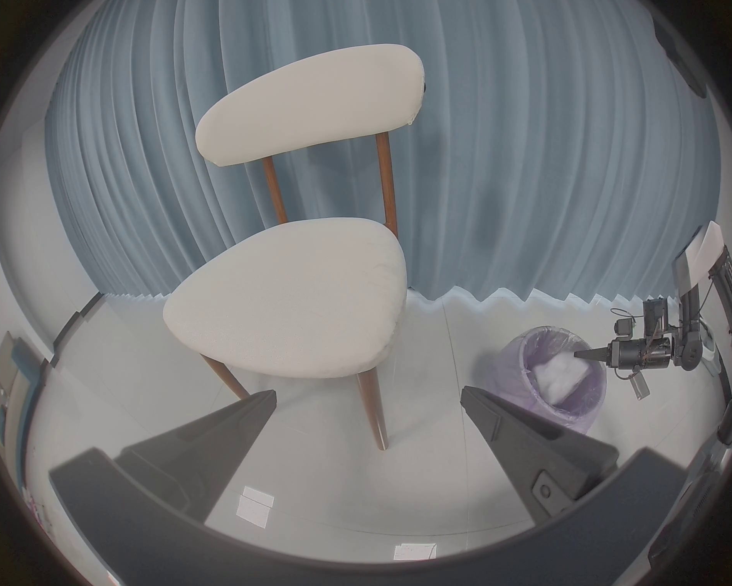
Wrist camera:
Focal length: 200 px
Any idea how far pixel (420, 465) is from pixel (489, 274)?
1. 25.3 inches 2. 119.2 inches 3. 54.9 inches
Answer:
1
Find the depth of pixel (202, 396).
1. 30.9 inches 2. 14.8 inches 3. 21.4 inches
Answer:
3
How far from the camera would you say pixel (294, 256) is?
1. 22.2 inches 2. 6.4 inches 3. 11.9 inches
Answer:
3
